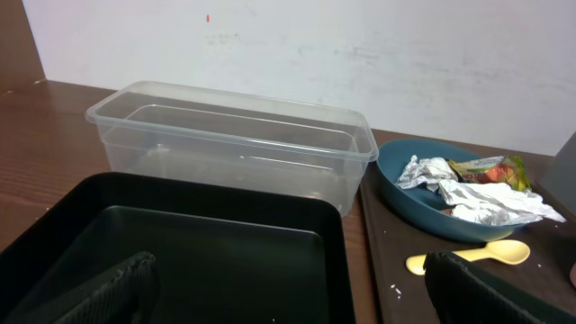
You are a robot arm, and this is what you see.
- point-to-point distance the point at <509, 160>–the bare white wall at <360, 54>: 30.8 centimeters
- camera depth of the bare white wall at <360, 54>: 55.1 centimeters
- lens-to-point at <148, 176> distance: 31.7 centimeters
- the point at <151, 191> camera depth: 32.1 centimeters
